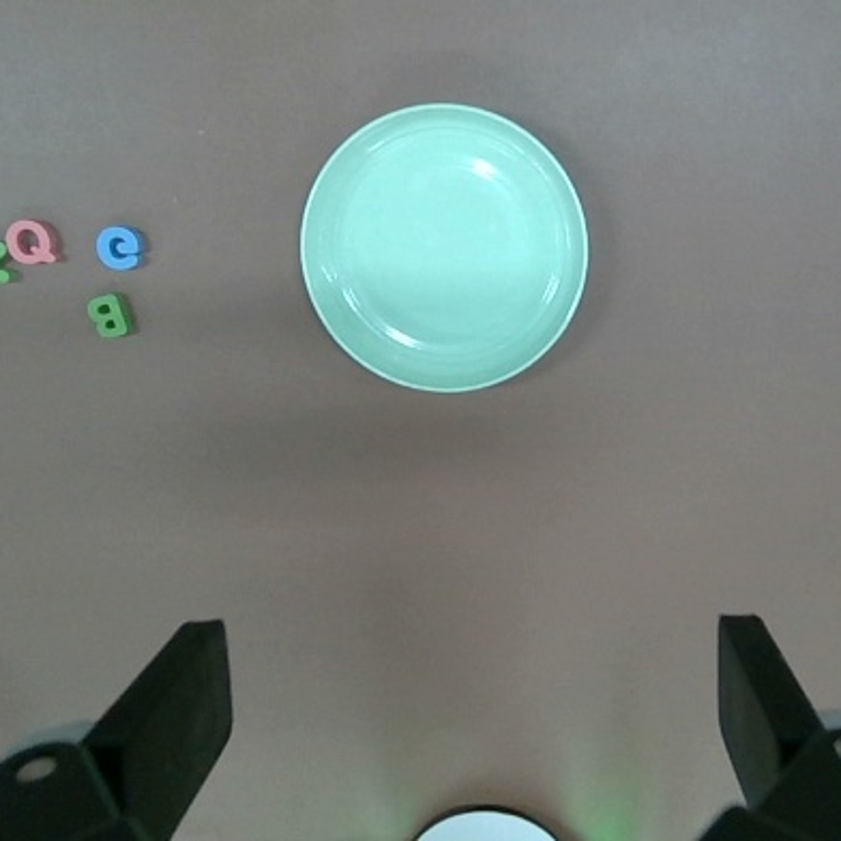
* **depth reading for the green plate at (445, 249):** 59.2 centimetres
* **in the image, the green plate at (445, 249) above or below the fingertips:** above
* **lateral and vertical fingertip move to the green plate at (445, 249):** left: 4.4 centimetres; up: 6.6 centimetres
